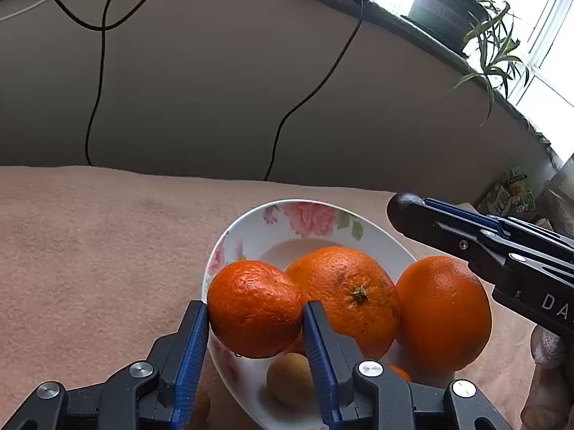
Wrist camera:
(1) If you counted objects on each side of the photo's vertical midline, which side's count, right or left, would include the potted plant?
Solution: right
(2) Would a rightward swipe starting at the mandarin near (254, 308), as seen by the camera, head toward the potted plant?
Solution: yes
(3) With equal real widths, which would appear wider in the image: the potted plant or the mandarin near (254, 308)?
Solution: the mandarin
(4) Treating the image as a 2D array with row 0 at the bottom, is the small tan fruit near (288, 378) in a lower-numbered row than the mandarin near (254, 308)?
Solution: yes
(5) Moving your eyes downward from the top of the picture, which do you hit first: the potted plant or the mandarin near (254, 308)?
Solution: the potted plant
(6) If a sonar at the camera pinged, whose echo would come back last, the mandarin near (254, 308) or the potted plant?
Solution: the potted plant
